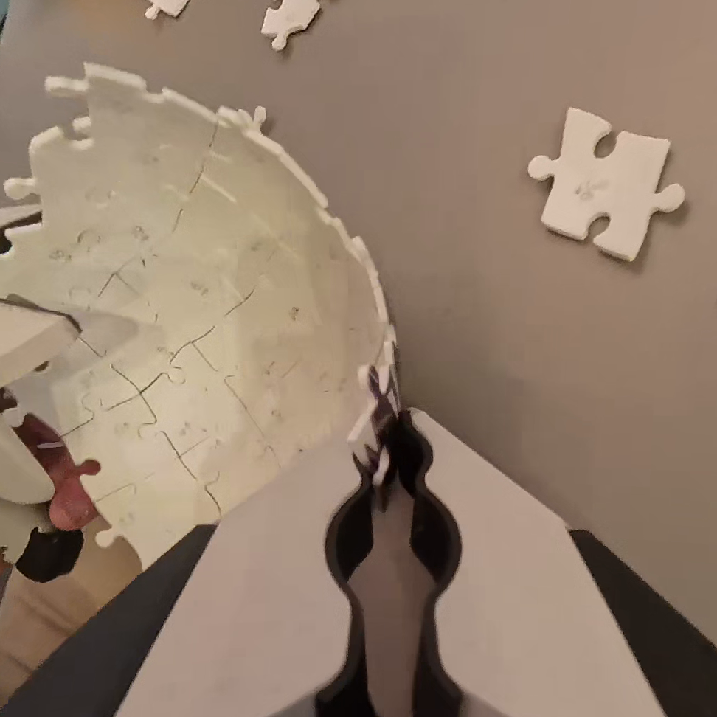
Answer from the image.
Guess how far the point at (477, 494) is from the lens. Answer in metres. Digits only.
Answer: 0.099
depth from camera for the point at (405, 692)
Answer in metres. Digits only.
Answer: 0.143
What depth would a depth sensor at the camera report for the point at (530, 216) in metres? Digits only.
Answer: 0.159
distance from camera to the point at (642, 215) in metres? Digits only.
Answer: 0.137
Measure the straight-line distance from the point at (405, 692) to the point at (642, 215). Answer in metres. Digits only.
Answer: 0.129
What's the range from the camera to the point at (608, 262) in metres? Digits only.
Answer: 0.142
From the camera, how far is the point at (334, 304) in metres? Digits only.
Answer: 0.152
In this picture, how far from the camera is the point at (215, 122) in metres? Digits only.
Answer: 0.139
